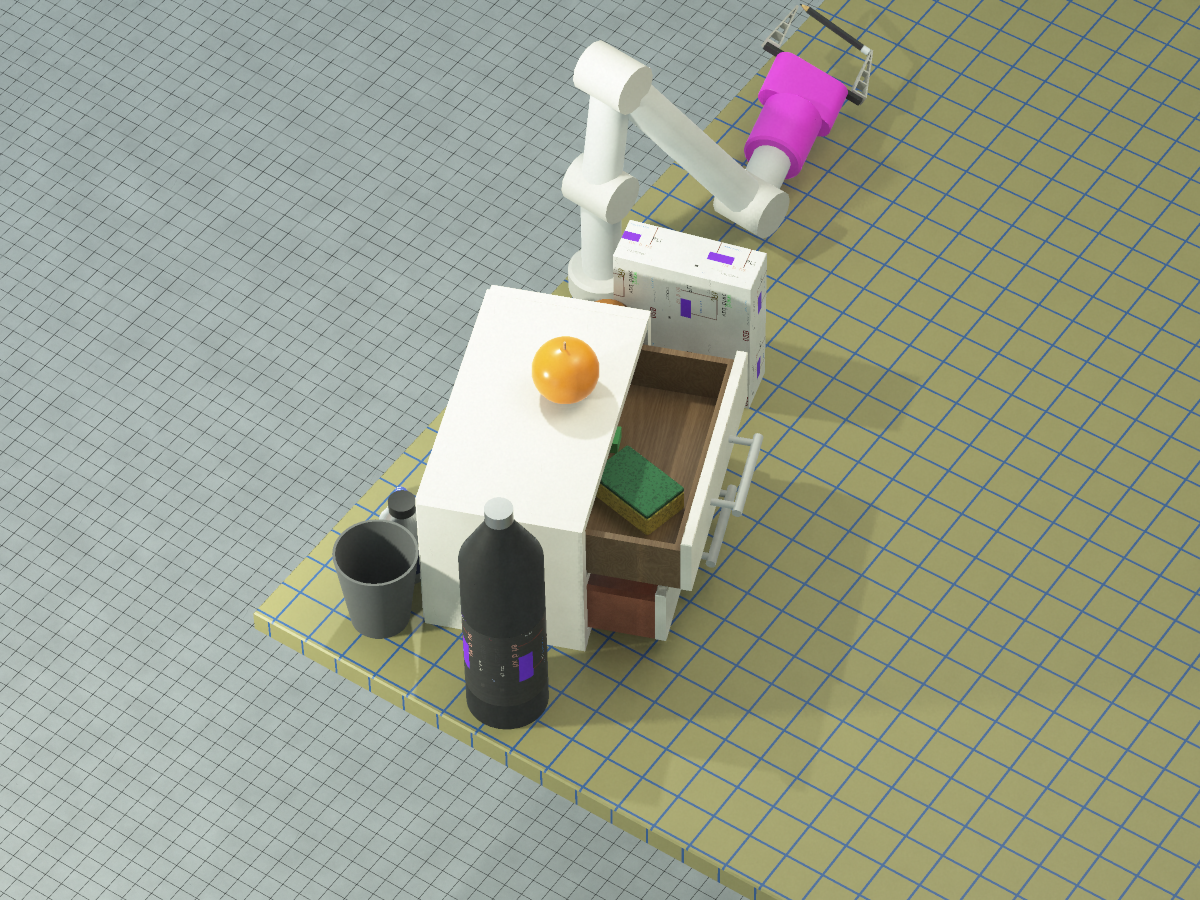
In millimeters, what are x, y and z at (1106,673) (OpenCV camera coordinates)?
(539, 238, 4935)

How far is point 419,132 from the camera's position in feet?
21.684

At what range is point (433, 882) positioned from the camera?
575.9 centimetres

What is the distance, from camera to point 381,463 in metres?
6.206

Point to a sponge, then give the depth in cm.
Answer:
[639,490], 492.3 cm

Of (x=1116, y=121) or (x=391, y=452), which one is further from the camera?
(x=391, y=452)

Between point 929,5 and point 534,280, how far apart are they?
0.999 meters

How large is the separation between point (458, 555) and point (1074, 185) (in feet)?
3.417

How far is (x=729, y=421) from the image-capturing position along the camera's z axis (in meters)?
4.945

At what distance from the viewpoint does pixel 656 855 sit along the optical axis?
18.967ft

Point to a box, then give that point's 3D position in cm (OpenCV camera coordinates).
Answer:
(696, 293), at (10.5, -17.1, 507.0)

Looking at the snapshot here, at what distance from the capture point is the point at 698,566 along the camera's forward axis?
489.7 cm

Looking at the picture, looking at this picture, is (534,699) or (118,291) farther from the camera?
(118,291)

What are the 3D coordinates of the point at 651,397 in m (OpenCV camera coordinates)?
(0.056, -0.057, 5.053)

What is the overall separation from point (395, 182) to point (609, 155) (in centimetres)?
145.2

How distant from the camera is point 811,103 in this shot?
210.41 inches

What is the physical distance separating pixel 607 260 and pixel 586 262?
0.027m

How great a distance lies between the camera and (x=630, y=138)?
21.639 ft

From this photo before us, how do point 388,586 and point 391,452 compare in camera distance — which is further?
point 391,452
